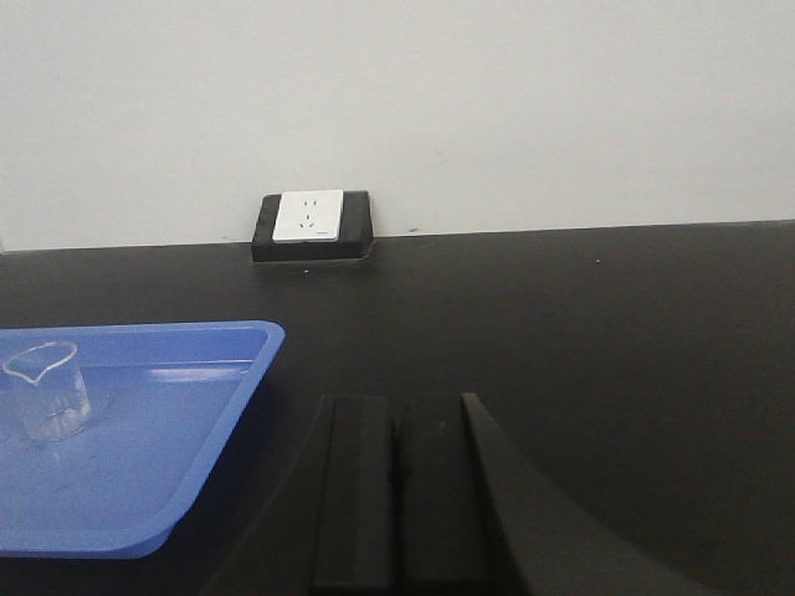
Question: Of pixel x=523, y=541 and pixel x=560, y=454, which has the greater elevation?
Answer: Pixel x=523, y=541

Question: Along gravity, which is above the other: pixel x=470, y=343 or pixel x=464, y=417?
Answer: Pixel x=464, y=417

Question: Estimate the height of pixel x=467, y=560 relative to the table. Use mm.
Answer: 194 millimetres

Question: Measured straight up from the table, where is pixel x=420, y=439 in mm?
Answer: 195 millimetres

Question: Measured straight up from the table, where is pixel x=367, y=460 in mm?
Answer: 198 millimetres

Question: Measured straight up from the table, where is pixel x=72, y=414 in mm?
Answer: 16 millimetres

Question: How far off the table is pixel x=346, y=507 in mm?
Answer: 199 millimetres

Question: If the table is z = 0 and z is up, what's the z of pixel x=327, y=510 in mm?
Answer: 199 millimetres

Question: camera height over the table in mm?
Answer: 257 millimetres

